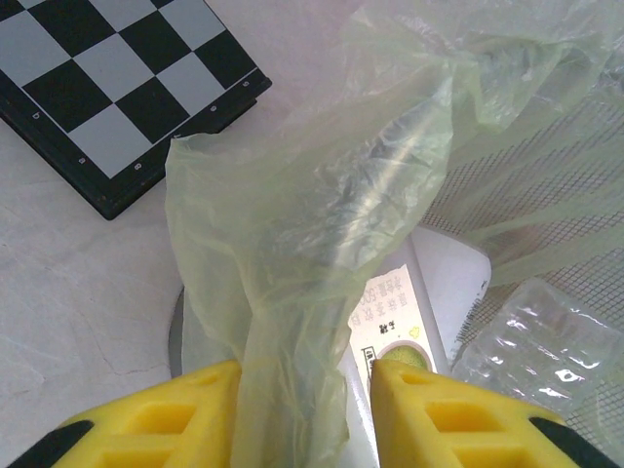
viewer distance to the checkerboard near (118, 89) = 11.2 inches
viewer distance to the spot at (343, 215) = 3.1 inches
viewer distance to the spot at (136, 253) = 12.4 inches
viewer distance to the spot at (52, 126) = 10.3 inches
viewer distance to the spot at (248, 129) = 14.7 inches
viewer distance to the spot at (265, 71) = 15.3 inches
